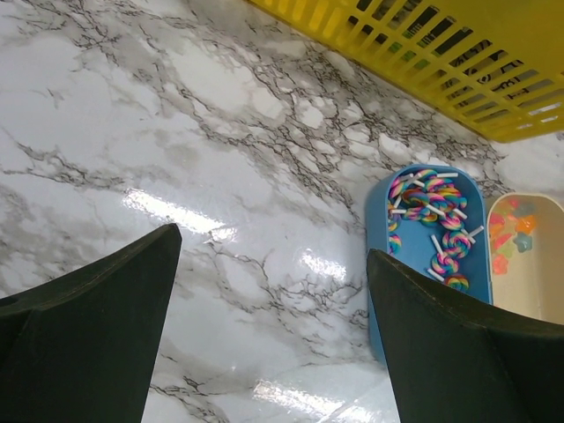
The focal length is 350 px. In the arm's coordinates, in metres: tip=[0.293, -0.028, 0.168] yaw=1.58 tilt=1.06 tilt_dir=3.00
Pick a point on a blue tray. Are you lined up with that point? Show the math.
Blue tray: pixel (377, 220)
Spot straight below the gripper: (232, 266)
Error right in the image ≈ 0.123 m
Error up in the image ≈ 0.040 m
Image right, in the arm's axes = (cos(yaw), sin(yaw)) = (cos(1.58), sin(1.58)) = (-0.009, 1.000)
Image up, in the arm's axes = (-sin(yaw), cos(yaw)) = (-1.000, -0.009)
Move = error right × image right + error up × image up = 0.123 × (-0.009, 1.000) + 0.040 × (-1.000, -0.009) = (-0.041, 0.123) m
New position = tip + move = (0.293, -0.028) + (-0.041, 0.123) = (0.252, 0.095) m
Length of the move = √((-0.041)² + 0.123²) = 0.130 m
Lined up (within 0.02 m)? 0.130 ≥ 0.02, so no
